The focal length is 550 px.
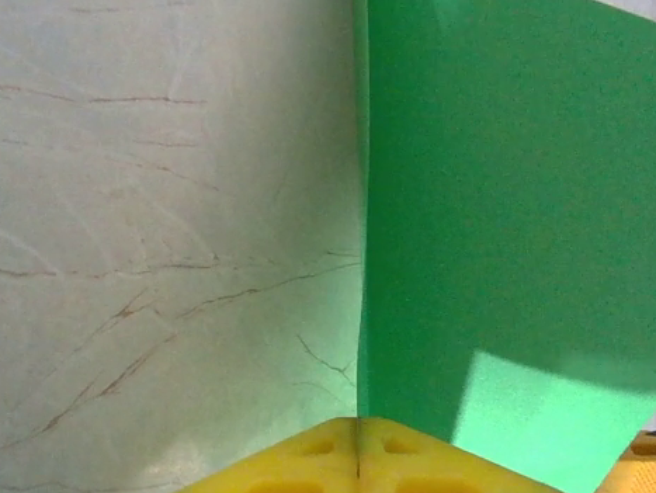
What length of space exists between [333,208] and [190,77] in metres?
0.037

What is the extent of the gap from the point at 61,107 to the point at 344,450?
61 mm

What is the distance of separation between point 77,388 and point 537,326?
86 millimetres

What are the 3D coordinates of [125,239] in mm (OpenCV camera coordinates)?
(-30, -1, 84)

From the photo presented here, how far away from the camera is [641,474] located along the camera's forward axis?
0.486 feet

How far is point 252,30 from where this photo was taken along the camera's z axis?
9.0 centimetres

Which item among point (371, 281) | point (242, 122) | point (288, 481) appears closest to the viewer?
point (288, 481)

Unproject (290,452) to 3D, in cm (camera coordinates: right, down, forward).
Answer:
(-0.5, 2.9, 7.7)

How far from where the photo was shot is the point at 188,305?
0.304ft

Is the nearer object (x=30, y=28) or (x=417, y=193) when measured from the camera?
(x=30, y=28)

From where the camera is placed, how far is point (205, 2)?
0.085m

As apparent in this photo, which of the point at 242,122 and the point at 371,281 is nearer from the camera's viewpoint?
the point at 242,122

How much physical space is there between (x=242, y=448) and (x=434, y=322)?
0.150 feet

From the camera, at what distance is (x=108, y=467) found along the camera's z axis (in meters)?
0.089

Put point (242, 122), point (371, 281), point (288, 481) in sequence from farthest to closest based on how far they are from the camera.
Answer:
1. point (371, 281)
2. point (242, 122)
3. point (288, 481)

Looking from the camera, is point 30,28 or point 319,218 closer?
point 30,28

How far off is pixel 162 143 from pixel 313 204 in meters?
0.031

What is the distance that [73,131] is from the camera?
0.077 metres

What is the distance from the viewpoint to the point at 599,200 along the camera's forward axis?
10.1 centimetres

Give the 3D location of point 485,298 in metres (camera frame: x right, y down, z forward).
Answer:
(0.032, 0.011, 0.112)

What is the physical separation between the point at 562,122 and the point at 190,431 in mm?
86

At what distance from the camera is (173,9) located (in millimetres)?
82

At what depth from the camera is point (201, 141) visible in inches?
3.49
